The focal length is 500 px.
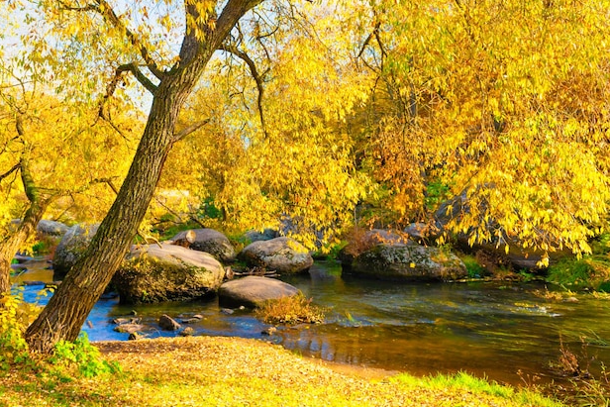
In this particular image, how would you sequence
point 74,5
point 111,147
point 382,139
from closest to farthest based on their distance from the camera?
point 74,5
point 382,139
point 111,147

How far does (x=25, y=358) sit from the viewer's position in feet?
24.2

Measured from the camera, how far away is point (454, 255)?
2225cm

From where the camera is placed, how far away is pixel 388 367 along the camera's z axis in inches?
421

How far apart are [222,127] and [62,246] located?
10.2 metres

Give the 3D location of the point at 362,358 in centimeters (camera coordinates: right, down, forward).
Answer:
(132, 354, 1131)

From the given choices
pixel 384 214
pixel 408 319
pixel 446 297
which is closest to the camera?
pixel 408 319

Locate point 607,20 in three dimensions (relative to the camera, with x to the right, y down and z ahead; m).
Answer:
(4.41, -2.67, 7.25)

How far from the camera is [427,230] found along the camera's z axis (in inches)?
395

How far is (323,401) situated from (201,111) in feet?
78.4

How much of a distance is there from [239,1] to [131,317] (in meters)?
10.5

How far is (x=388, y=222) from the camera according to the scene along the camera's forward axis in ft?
97.1

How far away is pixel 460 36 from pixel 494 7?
0.63 meters

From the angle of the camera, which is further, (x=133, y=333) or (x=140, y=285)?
(x=140, y=285)

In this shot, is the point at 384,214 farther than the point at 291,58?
Yes

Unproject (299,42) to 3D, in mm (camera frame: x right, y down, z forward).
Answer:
(-115, -3423, 10536)

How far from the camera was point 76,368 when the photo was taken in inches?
296

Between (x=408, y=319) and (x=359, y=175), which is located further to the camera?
(x=408, y=319)

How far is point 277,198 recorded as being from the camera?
11656 millimetres

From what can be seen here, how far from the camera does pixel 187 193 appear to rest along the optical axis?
2970 cm

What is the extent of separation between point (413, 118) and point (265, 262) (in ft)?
51.1

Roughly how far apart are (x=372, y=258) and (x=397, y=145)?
13.8 metres

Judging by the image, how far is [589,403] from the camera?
823 cm
